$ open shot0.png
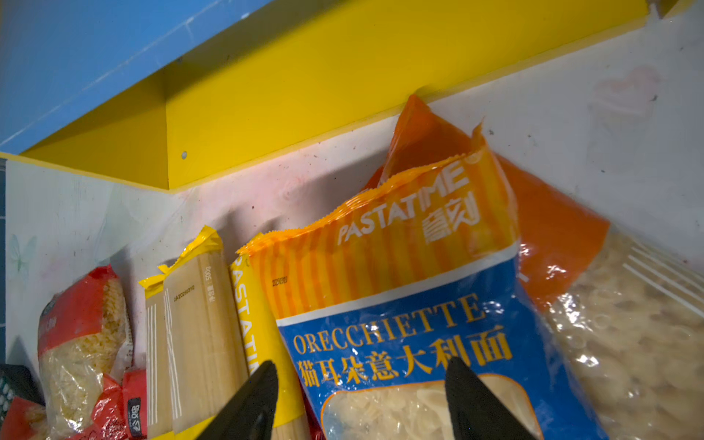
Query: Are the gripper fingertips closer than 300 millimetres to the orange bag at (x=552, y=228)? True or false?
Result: True
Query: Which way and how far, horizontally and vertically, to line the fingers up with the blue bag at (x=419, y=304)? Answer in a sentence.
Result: The gripper is lined up with the blue bag at (x=419, y=304) once it moves 31 millimetres right and 2 millimetres up.
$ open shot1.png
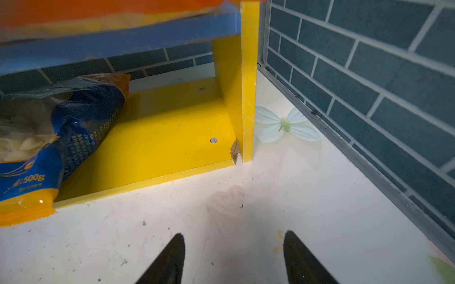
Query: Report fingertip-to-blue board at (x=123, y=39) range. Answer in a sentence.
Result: Measured from the fingertips, the blue board at (x=123, y=39) is 125 millimetres away.
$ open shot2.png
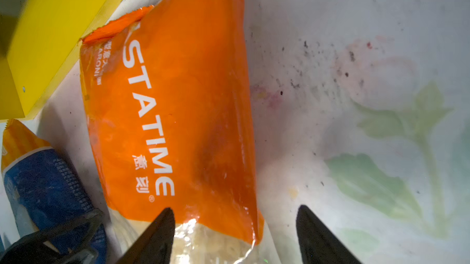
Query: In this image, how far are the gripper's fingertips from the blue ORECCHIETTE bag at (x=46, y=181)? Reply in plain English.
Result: Distance from the fingertips to the blue ORECCHIETTE bag at (x=46, y=181): 290 millimetres.
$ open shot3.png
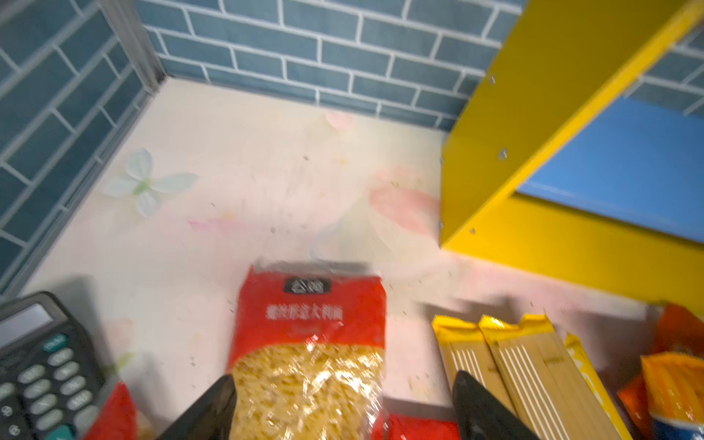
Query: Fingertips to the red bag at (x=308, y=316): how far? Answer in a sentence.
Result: From the end effector fingertips to the red bag at (x=308, y=316) it is 154 millimetres.
